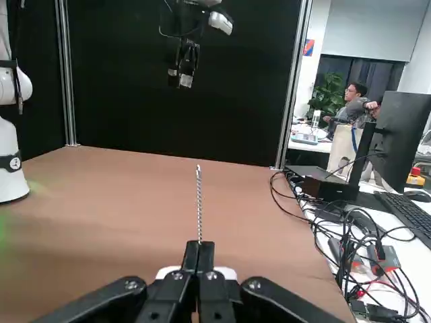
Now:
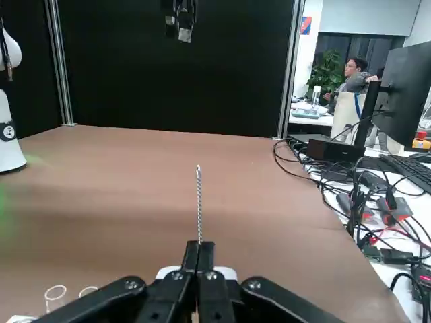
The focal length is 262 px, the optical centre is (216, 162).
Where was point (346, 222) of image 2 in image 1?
[336, 271]
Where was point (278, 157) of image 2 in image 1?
[274, 190]
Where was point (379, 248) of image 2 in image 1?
[365, 303]
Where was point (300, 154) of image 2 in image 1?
[296, 188]
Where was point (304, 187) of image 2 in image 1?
[297, 227]
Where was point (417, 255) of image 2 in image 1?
[402, 314]
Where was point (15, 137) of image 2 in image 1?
[21, 167]
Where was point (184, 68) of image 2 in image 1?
[187, 96]
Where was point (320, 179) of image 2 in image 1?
[314, 218]
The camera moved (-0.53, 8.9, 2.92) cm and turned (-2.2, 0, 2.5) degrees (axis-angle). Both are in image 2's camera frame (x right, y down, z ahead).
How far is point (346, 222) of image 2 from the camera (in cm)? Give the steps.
In image 1: (336, 271)
Lens distortion: small
With the camera's turn undone = (336, 271) rotated by (2.2, 0, -2.5) degrees = (339, 254)
Disparity in y = 254 − 222 = 32 px
Pixels from centre = 254 − 162 = 92 px
Depth = (focal length × move down − pixels from centre × move ahead) ÷ disparity = (262 × 8.9 − 92 × 2.92) ÷ 32 = (2331.8 − 268.64) ÷ 32 = 2063.16 ÷ 32 = 64.5 cm
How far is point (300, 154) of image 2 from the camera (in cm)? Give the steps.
In image 1: (296, 188)
Lens distortion: small
With the camera's turn undone = (296, 188) rotated by (2.2, 0, -2.5) degrees = (297, 174)
Disparity in y = 174 − 154 = 20 px
Pixels from centre = 174 − 162 = 12 px
Depth = (focal length × move down − pixels from centre × move ahead) ÷ disparity = (262 × 8.9 − 12 × 2.92) ÷ 20 = (2331.8 − 35.04) ÷ 20 = 2296.76 ÷ 20 = 114.8 cm
